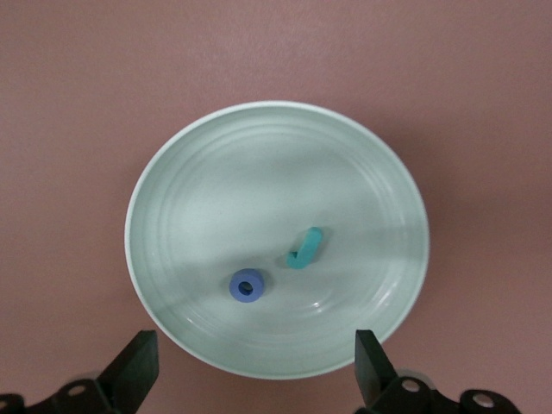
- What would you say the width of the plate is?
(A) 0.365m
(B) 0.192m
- (B)
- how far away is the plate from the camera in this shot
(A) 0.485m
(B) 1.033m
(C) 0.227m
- (C)
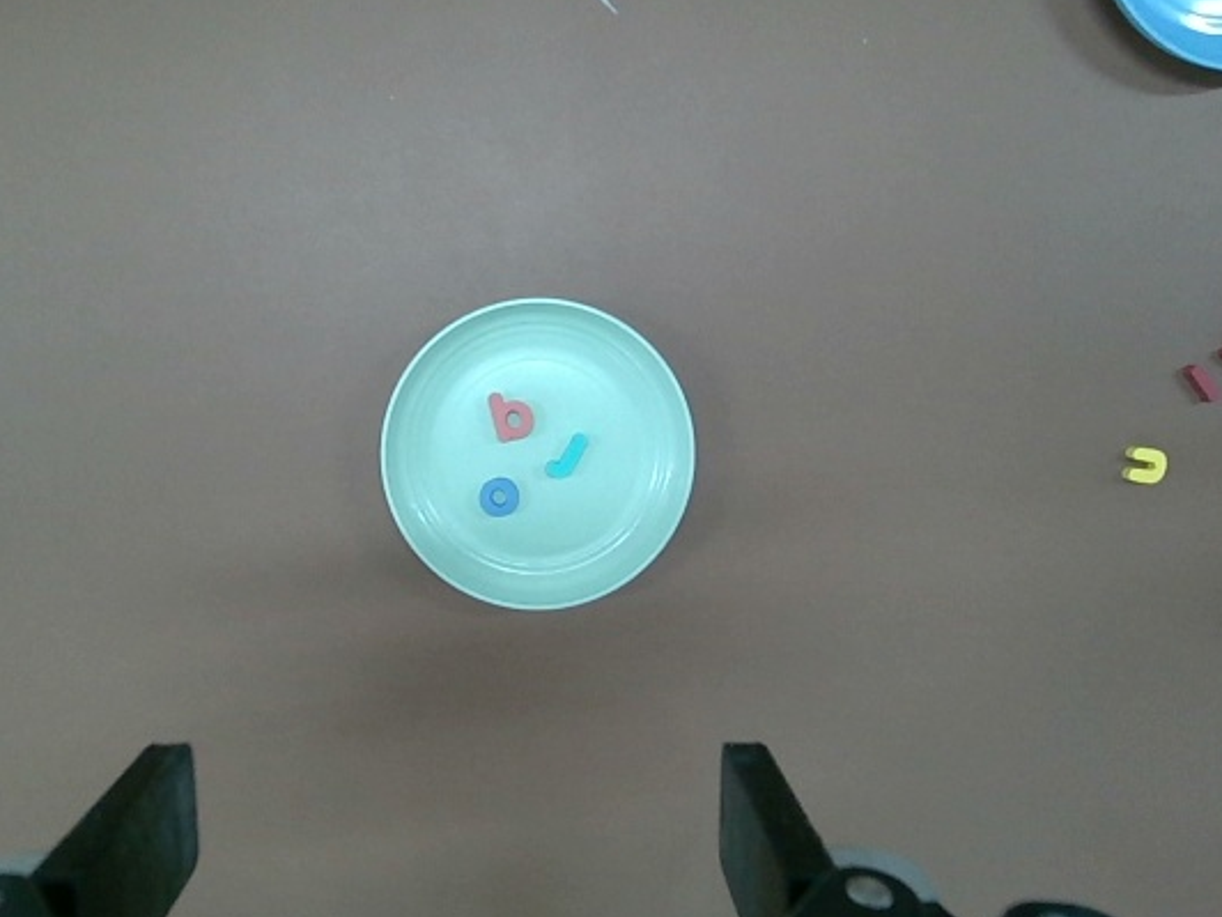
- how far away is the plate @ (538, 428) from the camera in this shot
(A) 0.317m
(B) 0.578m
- (B)
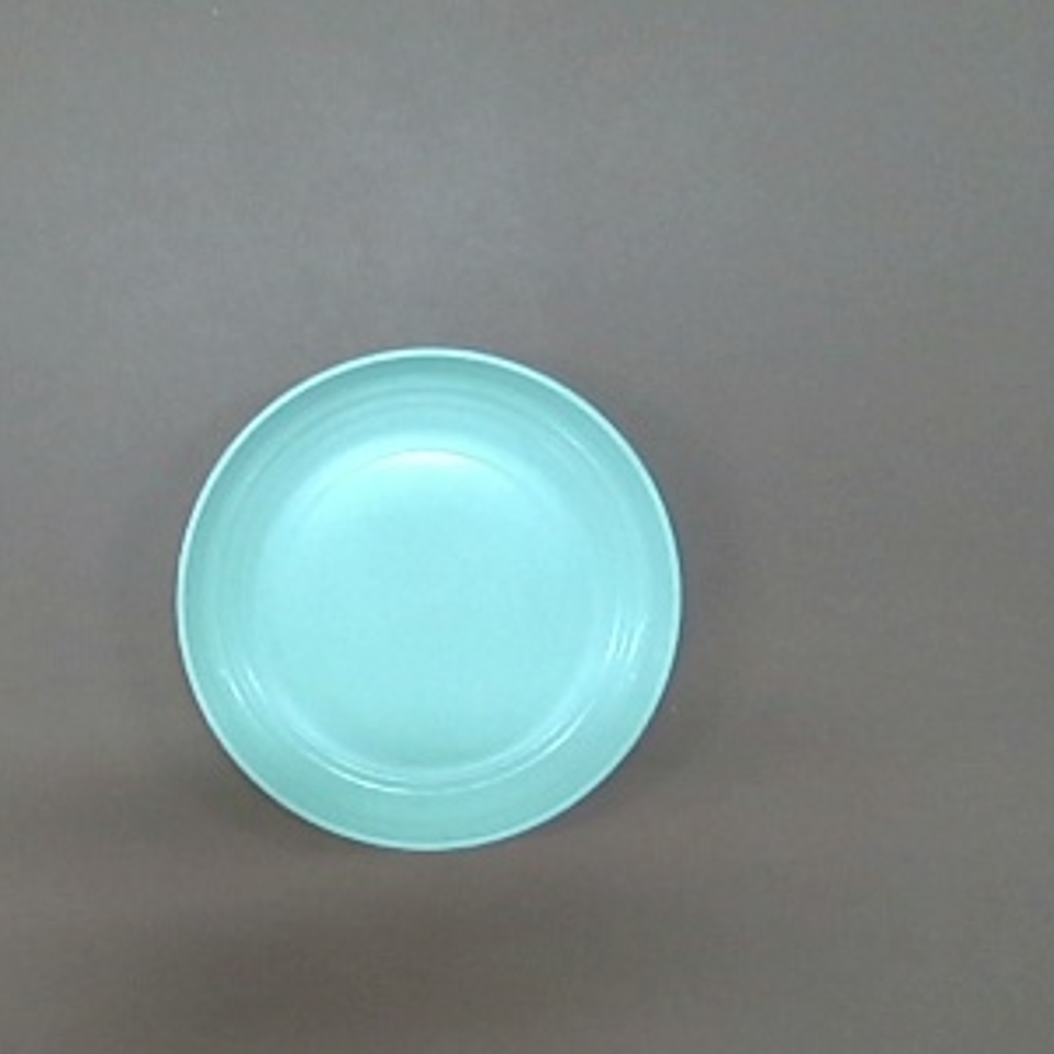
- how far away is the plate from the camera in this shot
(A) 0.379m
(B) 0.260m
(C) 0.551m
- (C)
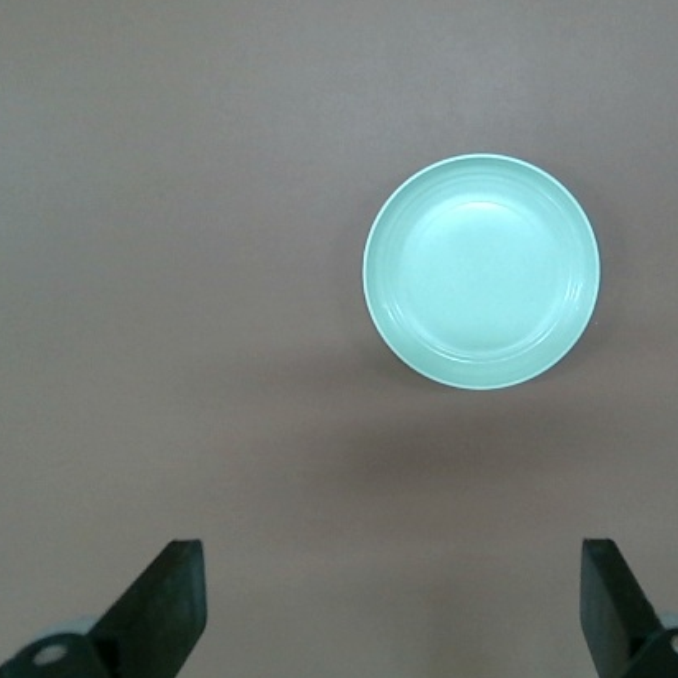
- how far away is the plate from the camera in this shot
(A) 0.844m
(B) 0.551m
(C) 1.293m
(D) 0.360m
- (B)
